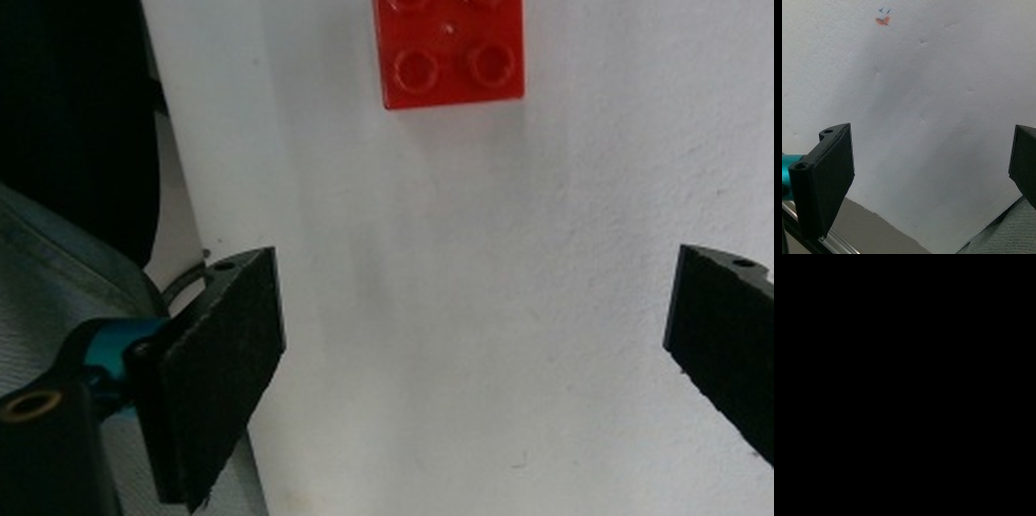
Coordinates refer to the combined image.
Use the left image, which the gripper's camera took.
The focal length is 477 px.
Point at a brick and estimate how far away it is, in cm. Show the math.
Location: (449, 44)
Edge pixels: (379, 50), (521, 45)
Apparent size = √((521 − 379)² + (50 − 45)²) = 142 px
Real size ≈ 3.0 cm
Depth = focal length × real size / apparent size = 477 × 3.0 / 142 = 10.1 cm
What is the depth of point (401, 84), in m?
0.10
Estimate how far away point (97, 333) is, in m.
0.08
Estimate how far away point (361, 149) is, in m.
0.14
